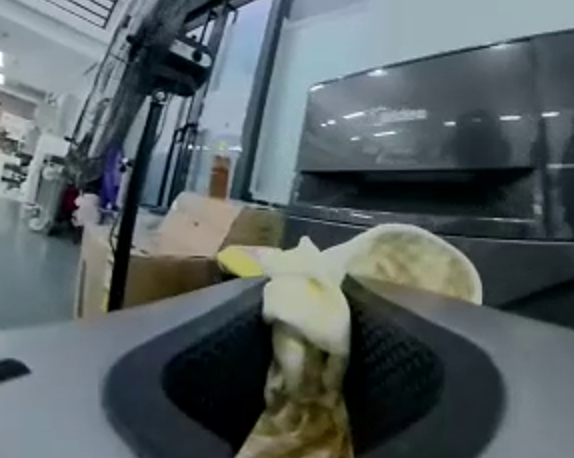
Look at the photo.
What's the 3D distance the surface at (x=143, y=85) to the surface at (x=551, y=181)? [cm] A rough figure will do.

approx. 82 cm

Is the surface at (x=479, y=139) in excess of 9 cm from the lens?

yes

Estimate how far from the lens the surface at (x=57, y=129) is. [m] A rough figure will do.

approx. 4.19 m

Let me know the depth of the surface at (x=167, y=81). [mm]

approx. 679 mm

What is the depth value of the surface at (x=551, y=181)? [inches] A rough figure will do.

approx. 6 in

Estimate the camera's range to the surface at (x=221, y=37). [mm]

approx. 2400 mm

